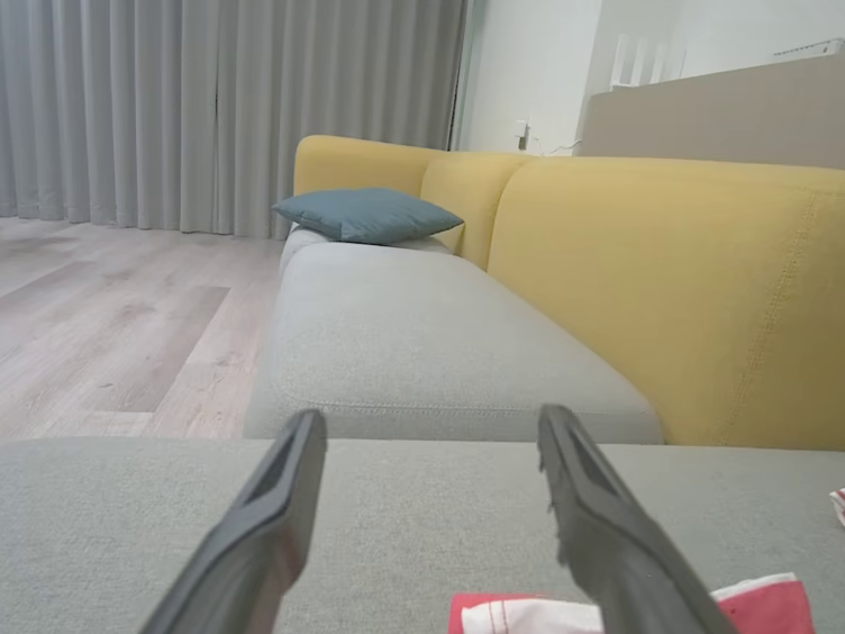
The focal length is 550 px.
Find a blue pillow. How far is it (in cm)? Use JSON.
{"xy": [375, 214], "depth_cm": 172.8}
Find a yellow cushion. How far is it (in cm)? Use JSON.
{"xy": [745, 278], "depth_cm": 69.3}
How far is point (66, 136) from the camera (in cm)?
319.5
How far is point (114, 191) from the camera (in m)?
3.353
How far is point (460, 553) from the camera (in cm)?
35.2
